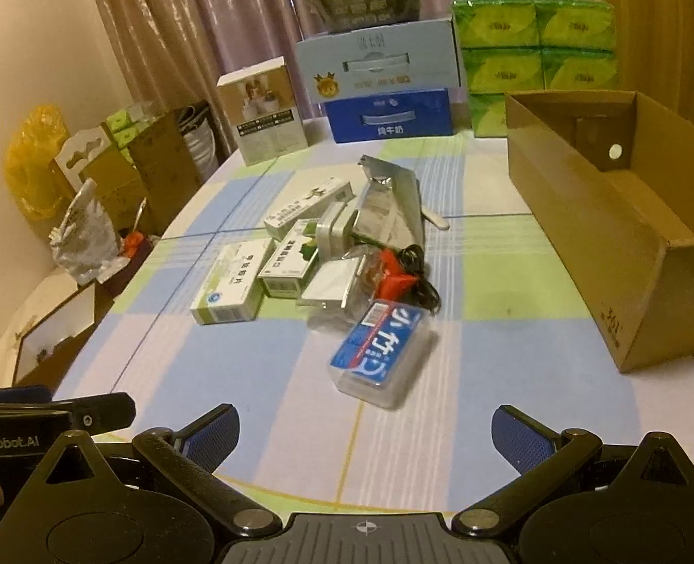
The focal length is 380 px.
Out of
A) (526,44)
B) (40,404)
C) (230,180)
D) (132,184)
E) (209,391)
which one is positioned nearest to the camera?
(40,404)

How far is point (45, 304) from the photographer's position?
118.2cm

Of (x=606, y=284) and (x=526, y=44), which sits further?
(x=526, y=44)

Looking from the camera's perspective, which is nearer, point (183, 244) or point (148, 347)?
point (148, 347)

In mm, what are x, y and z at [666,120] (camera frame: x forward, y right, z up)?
(325, 391, 215)

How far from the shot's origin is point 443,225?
1.441ft

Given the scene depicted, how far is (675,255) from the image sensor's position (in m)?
0.167

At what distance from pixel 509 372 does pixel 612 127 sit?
0.399m

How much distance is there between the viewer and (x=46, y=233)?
1333mm

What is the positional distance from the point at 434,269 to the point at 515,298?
0.299 feet

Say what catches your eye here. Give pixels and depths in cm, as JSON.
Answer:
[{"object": "blue label", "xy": [381, 352], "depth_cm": 28.4}, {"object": "open cardboard box", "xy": [640, 227], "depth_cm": 19.1}, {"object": "white square packet", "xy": [329, 282], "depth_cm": 35.6}]

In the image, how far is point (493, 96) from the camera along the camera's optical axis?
1.785ft

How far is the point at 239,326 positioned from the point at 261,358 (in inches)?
2.30

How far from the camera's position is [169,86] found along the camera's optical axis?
5.427 feet

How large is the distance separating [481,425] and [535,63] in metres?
0.541

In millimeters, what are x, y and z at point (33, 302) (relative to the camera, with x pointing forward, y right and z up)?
(1244, -1344, -52)

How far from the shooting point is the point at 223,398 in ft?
1.060

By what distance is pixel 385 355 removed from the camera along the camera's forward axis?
0.922ft
